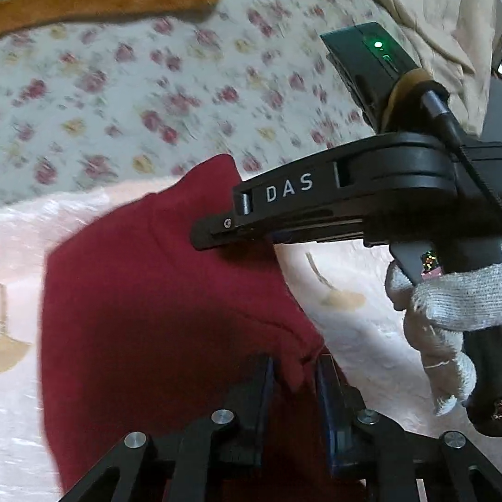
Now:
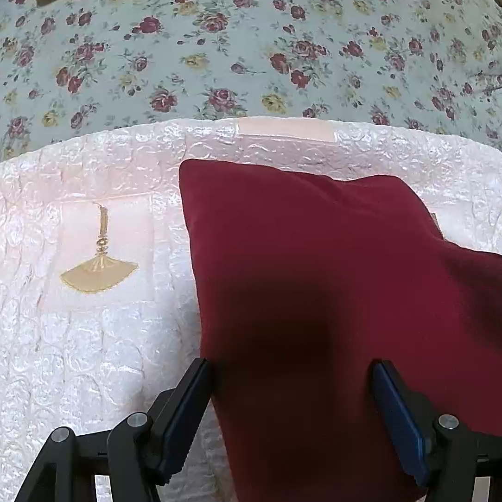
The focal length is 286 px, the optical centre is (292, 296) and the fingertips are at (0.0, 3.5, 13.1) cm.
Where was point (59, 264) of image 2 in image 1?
out of view
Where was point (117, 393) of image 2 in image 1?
[28, 464]
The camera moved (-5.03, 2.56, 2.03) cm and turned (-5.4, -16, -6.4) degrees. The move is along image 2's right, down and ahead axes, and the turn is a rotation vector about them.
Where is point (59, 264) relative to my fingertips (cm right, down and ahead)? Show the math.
In image 1: out of view, so can't triangulate
Estimated depth ≈ 19.1 cm
Right of the camera ≈ -20.8 cm
Down from the camera ≈ -2.9 cm
From the fingertips = (right, down, depth) - fingertips = (-20.8, -2.9, 19.1) - (0.0, 3.5, 13.1) = (-20.8, -6.4, 6.0) cm
Would the fingertips close on that exact spot? no
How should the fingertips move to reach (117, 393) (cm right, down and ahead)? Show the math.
In image 1: (28, 464)
Lens distortion: too large to triangulate
Estimated depth ≈ 13.6 cm
Right of the camera ≈ -10.1 cm
Down from the camera ≈ 5.6 cm
From the fingertips = (right, down, depth) - fingertips = (-10.1, 5.6, 13.6) - (0.0, 3.5, 13.1) = (-10.1, 2.1, 0.5) cm
Would the fingertips close on that exact spot? no
